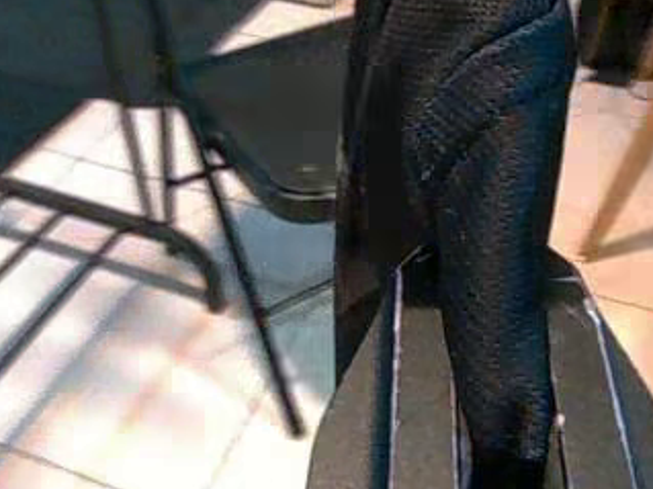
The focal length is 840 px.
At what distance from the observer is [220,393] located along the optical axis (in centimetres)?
111.9

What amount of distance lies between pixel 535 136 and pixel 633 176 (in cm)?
123.1

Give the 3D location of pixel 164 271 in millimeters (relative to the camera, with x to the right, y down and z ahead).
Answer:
(-239, 36, 1265)

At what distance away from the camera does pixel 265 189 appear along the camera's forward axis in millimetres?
944

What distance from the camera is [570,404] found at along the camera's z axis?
0.231 ft

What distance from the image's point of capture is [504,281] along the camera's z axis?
75mm

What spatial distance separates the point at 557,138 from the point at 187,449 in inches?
40.87

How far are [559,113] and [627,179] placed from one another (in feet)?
4.030

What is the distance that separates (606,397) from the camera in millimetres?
71

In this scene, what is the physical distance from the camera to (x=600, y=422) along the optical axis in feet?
0.227

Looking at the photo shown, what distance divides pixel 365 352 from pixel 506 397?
0.045 ft

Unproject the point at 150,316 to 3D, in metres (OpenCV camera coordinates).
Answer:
(-0.245, 0.097, 1.202)

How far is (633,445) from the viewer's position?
0.068 meters

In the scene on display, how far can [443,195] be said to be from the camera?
0.268ft

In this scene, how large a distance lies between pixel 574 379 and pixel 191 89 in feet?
3.249

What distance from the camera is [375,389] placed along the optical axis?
75 mm

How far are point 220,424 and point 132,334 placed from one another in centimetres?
19.1

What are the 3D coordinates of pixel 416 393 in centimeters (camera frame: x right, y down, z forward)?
(0.8, 1.3, 7.3)
